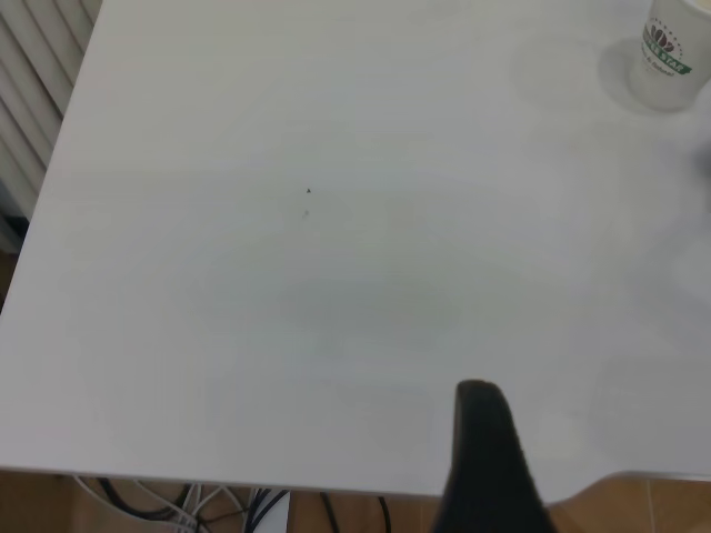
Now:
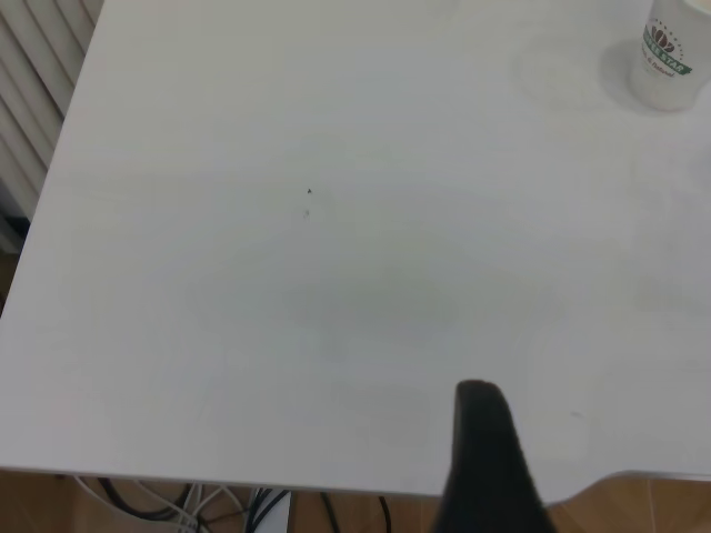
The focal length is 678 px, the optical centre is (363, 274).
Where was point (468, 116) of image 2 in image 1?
[467, 115]
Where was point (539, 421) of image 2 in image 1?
[538, 421]
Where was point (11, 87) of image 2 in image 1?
[10, 87]
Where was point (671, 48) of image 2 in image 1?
[671, 47]
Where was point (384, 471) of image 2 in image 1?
[383, 471]
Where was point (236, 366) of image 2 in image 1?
[234, 367]
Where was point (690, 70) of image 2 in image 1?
[690, 70]
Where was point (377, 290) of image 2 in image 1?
[376, 290]
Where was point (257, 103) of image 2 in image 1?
[256, 103]
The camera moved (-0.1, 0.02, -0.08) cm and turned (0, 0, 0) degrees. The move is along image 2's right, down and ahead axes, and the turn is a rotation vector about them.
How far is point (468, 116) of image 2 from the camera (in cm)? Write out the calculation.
Match in image 1: (467, 115)
Lens distortion: small
Without the rotation = (467, 115) rotated by (0, 0, 0) degrees = (467, 115)
Shift in x = 467 − 468 = -1 px, too small to triangulate
Depth ≈ 60.0 cm
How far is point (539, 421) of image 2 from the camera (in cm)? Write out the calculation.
Match in image 1: (538, 421)
Lens distortion: small
Without the rotation = (538, 421) rotated by (0, 0, 0) degrees = (538, 421)
Shift in x = 538 − 539 = -1 px, too small to triangulate
Depth ≈ 48.2 cm
